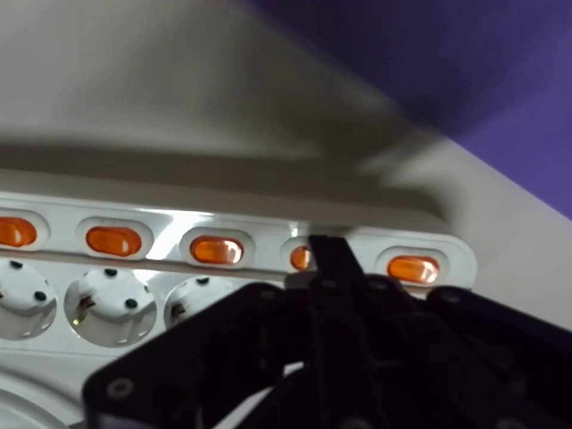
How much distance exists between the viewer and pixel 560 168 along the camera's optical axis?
0.760 ft

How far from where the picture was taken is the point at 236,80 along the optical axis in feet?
0.65

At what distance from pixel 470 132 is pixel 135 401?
19.7 centimetres

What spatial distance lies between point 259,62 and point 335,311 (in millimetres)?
129

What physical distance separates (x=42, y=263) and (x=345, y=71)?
155 mm

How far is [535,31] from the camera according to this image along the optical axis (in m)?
0.21

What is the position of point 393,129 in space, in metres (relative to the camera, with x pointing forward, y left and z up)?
(0.215, -0.051, 0.041)

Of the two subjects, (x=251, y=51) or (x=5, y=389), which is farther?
(x=5, y=389)

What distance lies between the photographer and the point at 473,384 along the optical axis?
0.271 ft

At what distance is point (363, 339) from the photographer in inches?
3.83

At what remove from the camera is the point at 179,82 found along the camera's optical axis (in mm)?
196

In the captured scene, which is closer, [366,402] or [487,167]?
[366,402]

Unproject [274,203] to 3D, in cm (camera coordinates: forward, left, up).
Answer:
(19.5, 0.6, 0.5)

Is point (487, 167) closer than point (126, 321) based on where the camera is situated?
No

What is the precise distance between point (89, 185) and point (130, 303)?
5.9 cm

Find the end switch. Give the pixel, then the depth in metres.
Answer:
[413, 270], 0.199 metres

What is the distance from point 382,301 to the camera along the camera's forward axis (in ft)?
0.40

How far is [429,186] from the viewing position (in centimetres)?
22.8
